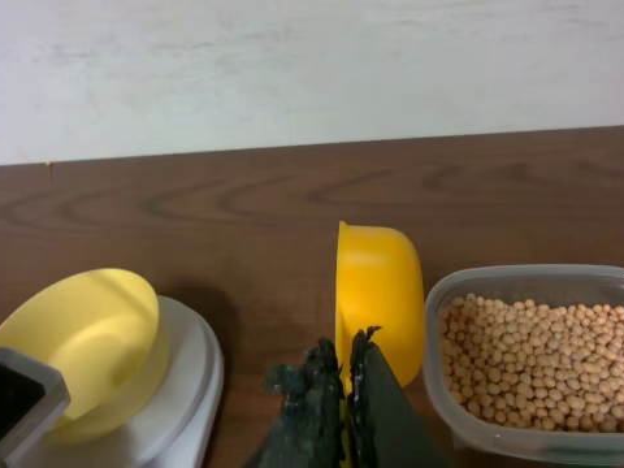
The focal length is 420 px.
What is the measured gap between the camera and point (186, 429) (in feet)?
0.941

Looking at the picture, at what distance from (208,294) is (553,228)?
0.339m

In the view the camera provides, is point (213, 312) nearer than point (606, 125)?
Yes

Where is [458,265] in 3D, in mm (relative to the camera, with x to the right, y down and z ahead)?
(136, 29, 383)

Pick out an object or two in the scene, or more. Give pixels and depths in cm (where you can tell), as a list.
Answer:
- tan beans [562,364]: 24.6 cm
- bright yellow scoop [377,293]

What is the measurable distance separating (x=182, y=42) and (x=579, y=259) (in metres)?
0.466

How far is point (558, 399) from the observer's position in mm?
230

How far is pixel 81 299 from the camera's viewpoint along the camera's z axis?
1.057 feet

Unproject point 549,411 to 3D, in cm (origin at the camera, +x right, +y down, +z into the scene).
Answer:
(13.3, 9.9, 22.7)

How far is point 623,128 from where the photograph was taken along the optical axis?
0.497 metres

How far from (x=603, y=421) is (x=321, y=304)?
21.8cm

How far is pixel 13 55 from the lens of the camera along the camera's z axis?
50.4cm

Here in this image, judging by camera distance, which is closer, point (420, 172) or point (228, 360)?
point (228, 360)

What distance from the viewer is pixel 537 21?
1.407 ft

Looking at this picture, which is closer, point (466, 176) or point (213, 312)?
point (213, 312)

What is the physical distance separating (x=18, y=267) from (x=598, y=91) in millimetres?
682

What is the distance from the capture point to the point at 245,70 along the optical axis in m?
0.494

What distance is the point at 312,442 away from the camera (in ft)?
0.203
